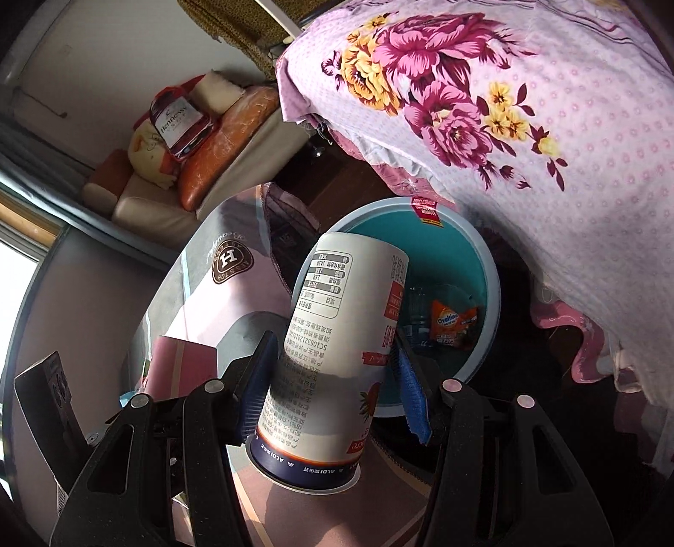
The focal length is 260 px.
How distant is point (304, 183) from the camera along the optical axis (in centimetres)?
117.9

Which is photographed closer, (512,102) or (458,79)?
(512,102)

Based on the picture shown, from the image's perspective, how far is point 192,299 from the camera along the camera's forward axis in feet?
1.261

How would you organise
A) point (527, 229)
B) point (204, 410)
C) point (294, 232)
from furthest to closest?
1. point (294, 232)
2. point (527, 229)
3. point (204, 410)

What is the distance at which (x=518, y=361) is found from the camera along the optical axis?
46.1 centimetres

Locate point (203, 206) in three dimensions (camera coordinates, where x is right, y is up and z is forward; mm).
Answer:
(-569, 285, 993)

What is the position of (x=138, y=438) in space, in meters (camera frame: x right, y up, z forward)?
(-0.055, -0.046, 0.046)

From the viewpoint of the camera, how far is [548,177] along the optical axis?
0.151 m

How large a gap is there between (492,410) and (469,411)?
0.044 ft

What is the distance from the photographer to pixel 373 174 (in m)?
0.945

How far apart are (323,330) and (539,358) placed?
609 mm

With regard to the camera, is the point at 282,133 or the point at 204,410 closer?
the point at 204,410

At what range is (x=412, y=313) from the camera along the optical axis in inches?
16.85

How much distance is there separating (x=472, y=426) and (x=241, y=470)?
0.271m

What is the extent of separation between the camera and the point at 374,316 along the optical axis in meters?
0.098

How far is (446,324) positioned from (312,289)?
1.171 feet

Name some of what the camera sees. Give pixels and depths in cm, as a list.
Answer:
- teal trash bin (489, 269): 20.6 cm
- white printed cup (338, 346): 9.3 cm
- orange wrapper (451, 322): 39.3 cm

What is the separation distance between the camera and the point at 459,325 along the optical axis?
385 millimetres
